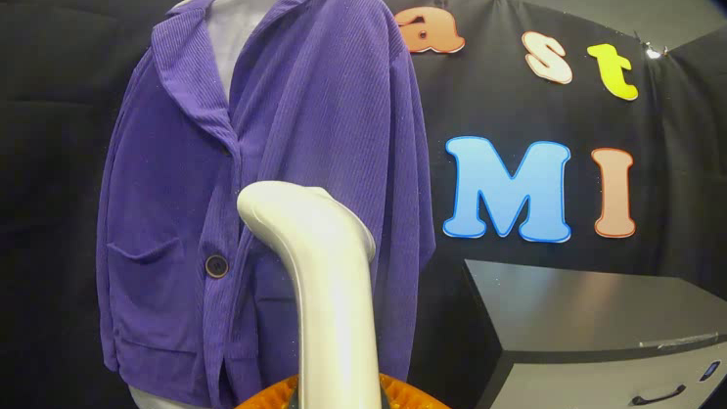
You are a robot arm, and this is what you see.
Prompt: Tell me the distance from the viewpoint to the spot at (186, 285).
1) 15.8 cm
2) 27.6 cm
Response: 2)

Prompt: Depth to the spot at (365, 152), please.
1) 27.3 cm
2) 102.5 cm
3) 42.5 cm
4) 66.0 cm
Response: 1)

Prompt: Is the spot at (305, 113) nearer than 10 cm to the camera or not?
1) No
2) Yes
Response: 1)

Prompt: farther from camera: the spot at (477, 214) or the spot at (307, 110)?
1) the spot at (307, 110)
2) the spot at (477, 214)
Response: 2)

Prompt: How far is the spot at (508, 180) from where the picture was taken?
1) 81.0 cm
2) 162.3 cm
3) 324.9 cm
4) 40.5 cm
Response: 1)

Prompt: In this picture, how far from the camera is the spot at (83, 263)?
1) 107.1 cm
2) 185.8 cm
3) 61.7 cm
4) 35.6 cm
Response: 3)

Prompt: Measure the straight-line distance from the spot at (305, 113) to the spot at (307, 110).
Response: 0.5 cm

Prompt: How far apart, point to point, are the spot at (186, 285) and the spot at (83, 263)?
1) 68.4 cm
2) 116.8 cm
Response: 1)

